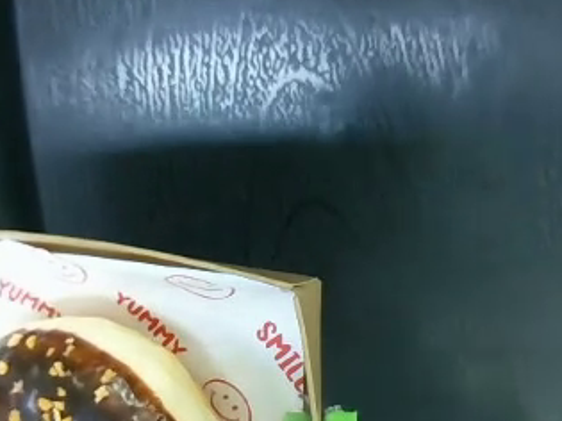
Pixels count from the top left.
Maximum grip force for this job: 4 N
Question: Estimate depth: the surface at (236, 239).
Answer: 26.0 cm.

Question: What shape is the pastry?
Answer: Round, partly out of view

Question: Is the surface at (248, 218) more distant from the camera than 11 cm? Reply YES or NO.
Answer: YES.

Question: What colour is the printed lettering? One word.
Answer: Red

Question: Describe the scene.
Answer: A shallow cardboard box lined with white printed paper sits at the lower left, holding a glazed donut with dark icing and golden crumbs. The rest of the view is mostly a dark, shiny surface with a textured patch of reflected light near the top. Small bits of bright green show at the bottom edge.

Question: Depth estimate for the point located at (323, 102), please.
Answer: 24.2 cm.

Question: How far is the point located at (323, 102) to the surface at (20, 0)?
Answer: 13.0 cm.

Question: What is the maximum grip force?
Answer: 4 N

